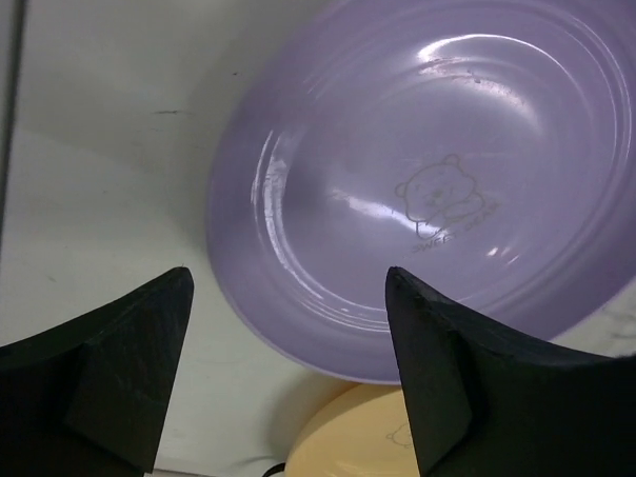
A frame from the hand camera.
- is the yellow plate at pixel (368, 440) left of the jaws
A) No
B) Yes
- A
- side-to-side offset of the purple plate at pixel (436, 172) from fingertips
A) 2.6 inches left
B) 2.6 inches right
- B
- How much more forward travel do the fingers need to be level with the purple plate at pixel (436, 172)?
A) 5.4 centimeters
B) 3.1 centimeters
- A
